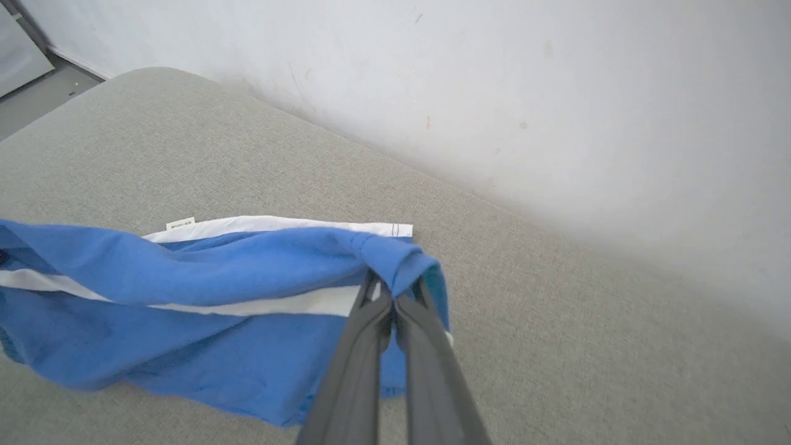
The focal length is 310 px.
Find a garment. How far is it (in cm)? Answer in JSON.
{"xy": [220, 334], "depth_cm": 21.7}
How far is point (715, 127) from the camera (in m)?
0.258
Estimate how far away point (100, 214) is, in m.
0.310
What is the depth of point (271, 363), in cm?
21.4
